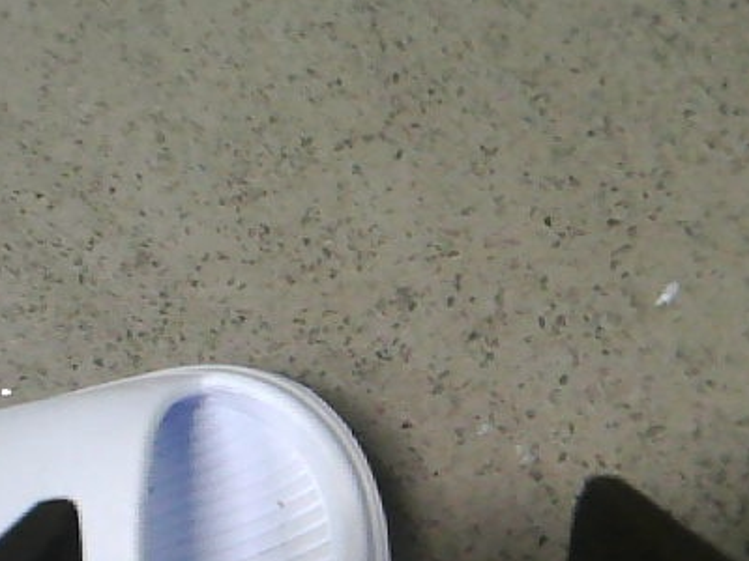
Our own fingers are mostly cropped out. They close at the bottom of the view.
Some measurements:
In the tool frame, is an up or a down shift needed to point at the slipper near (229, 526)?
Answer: Down.
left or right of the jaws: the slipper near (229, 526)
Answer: Left.
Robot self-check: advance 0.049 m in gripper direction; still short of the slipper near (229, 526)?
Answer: Yes.
